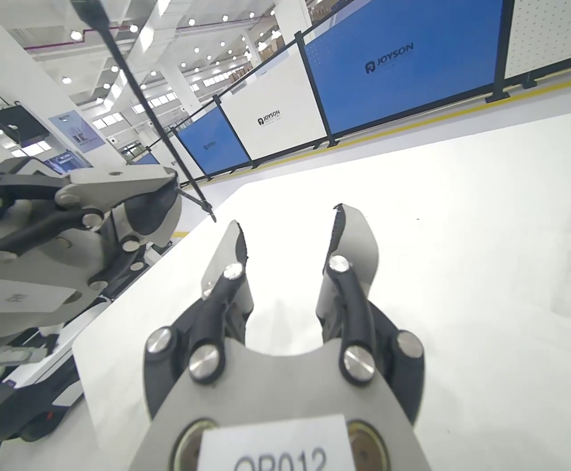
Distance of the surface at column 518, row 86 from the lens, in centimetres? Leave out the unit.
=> 149.3
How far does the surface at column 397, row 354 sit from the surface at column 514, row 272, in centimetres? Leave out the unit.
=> 19.3
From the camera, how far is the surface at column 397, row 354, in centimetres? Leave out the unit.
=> 6.5
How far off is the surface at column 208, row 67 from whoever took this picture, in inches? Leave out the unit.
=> 225.9
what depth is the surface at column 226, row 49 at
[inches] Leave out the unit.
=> 228.5
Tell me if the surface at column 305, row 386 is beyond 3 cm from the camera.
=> Yes
